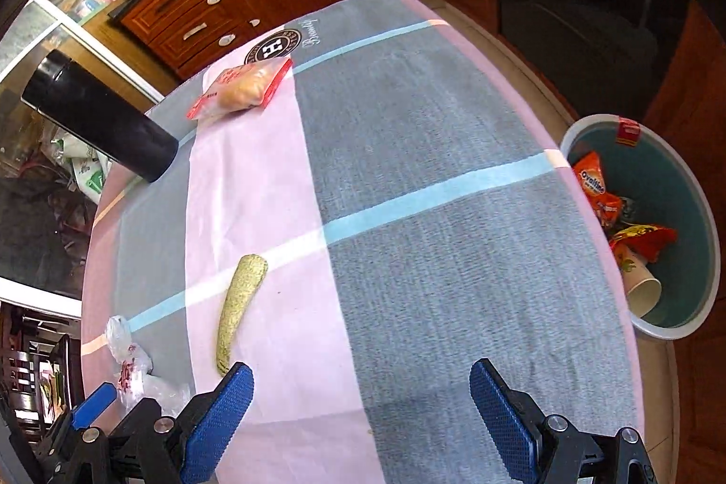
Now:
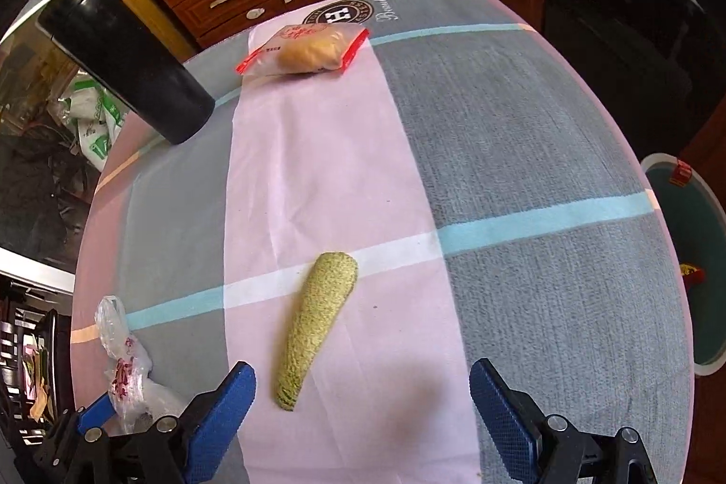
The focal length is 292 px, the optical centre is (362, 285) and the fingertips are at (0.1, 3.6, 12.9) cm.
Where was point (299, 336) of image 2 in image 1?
[225, 318]
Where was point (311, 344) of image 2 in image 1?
[231, 322]
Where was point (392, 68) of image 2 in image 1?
[304, 94]
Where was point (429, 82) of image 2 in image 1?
[331, 101]
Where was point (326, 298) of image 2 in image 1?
[240, 288]
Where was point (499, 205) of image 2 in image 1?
[376, 196]
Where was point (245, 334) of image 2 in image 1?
[199, 324]
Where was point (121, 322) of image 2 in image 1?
[125, 334]
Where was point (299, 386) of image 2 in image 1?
[227, 355]
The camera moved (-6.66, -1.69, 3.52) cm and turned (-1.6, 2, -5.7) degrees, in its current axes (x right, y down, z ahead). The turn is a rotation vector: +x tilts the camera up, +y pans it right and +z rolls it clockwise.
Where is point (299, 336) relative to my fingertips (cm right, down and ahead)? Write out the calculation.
Match in image 1: (225, 318)
Lens distortion: too large to triangulate
Depth ~ 13.8 cm
Right of the camera = (x - centre x) * depth / focal length = (299 - 362) * 13.8 / 292 = -3.0 cm
Down from the camera = (y - centre y) * depth / focal length = (336 - 285) * 13.8 / 292 = 2.4 cm
Offset = (right, down, depth) - fingertips = (-3.0, 2.4, 13.8) - (0.1, 3.6, 12.9) = (-3.1, -1.2, 0.9) cm
Would closing now pinch that exact spot? maybe
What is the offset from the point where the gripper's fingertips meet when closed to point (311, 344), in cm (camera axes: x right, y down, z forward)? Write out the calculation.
Match in image 1: (231, 322)
Lens distortion: too large to triangulate
Depth ~ 13.6 cm
Right of the camera = (x - centre x) * depth / focal length = (311 - 362) * 13.6 / 292 = -2.4 cm
Down from the camera = (y - centre y) * depth / focal length = (344 - 285) * 13.6 / 292 = 2.7 cm
Offset = (right, down, depth) - fingertips = (-2.4, 2.7, 13.6) - (0.1, 3.6, 12.9) = (-2.5, -0.9, 0.7) cm
Would closing now pinch that exact spot? maybe
